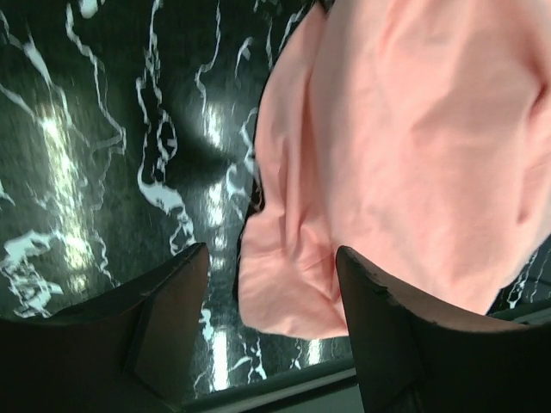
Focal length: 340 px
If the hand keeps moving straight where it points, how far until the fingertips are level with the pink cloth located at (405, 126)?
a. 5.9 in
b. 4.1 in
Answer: b. 4.1 in
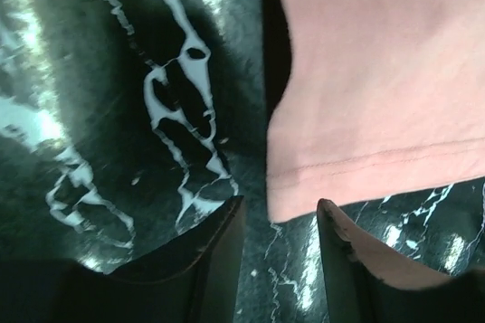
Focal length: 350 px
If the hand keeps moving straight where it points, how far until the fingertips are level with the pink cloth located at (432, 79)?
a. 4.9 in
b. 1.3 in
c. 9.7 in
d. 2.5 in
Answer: d. 2.5 in
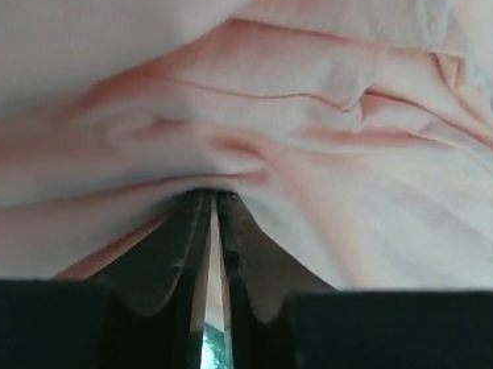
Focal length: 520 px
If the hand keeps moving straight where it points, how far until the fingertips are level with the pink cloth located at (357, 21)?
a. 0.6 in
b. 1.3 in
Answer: b. 1.3 in
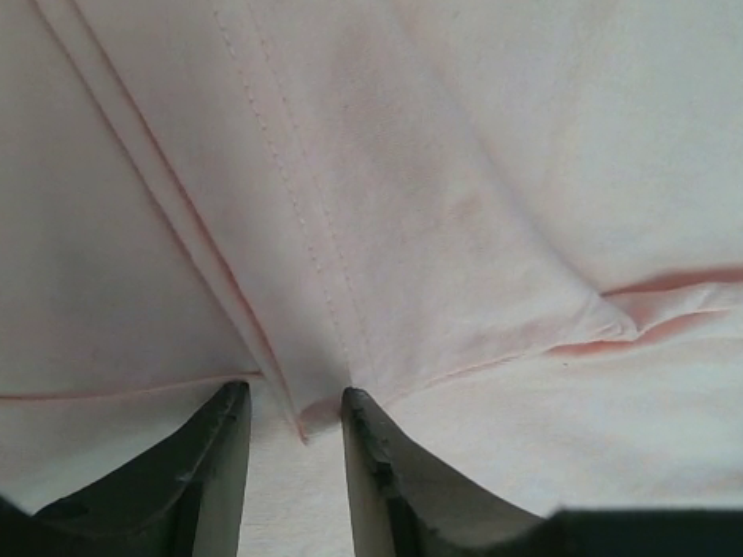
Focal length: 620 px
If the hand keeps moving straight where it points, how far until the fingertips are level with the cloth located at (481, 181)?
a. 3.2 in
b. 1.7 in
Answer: b. 1.7 in
